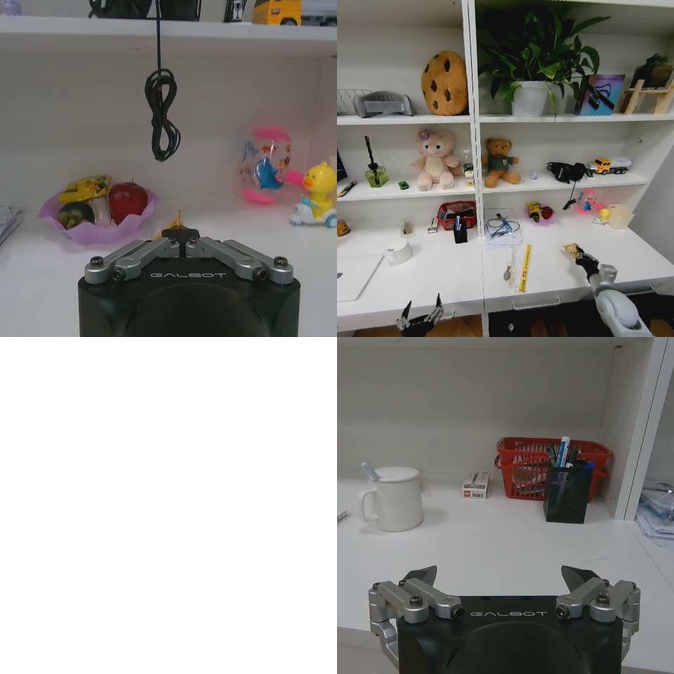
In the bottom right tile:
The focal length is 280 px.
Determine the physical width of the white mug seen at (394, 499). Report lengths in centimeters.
10.7 cm
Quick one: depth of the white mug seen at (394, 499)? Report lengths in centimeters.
47.0 cm
